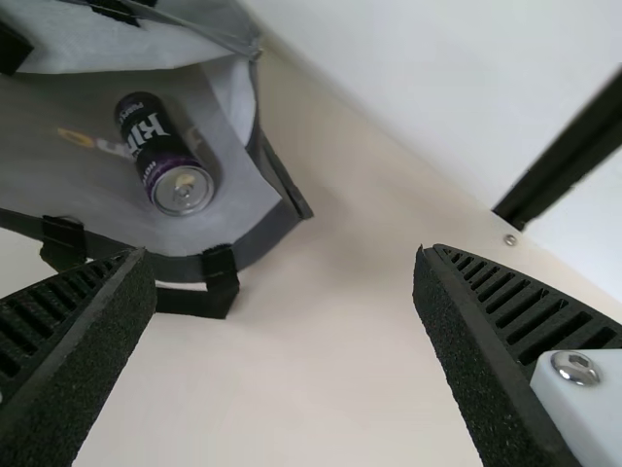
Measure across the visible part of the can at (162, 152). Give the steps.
Actual size ≈ 4.6 cm
Opposite edges: (137, 170), (182, 140)
Apparent size = √((182 - 137)² + (170 - 140)²) = 54 px
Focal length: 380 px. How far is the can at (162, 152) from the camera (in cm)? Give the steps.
Depth = focal length × actual size / apparent size = 380 × 4.6 / 54 = 32.4 cm
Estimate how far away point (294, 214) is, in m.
0.286
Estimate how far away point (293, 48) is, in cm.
50.7
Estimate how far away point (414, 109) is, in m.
0.428
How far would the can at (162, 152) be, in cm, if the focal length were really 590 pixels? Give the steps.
Depth = focal length × actual size / apparent size = 590 × 4.6 / 54 = 50.3 cm
